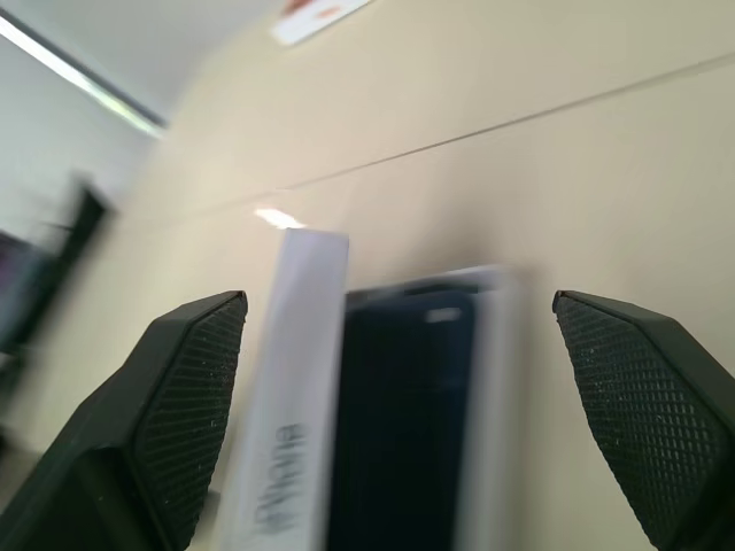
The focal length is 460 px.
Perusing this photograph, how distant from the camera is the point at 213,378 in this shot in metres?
0.080

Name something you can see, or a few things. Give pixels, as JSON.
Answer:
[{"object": "white box", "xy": [490, 390]}, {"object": "phone", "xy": [396, 437]}]

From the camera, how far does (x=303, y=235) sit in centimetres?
17.8

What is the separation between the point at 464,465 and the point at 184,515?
0.105m

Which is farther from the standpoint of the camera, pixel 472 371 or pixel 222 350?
pixel 472 371

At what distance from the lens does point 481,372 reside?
0.533 ft

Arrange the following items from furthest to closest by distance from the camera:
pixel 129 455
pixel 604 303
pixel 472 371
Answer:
pixel 472 371 > pixel 604 303 > pixel 129 455

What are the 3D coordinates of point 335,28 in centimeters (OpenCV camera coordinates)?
(-2.8, -27.4, 49.9)

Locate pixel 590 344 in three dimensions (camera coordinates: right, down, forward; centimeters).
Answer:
(4.4, 1.3, 8.6)

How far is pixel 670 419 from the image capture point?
0.064 meters

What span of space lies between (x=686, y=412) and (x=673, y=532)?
0.056ft

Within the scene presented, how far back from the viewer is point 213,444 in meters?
0.078

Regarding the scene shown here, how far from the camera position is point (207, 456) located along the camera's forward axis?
0.075 m

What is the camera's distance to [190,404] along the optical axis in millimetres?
69

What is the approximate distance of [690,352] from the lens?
67 millimetres

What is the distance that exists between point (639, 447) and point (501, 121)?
0.712ft

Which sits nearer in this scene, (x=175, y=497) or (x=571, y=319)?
(x=175, y=497)
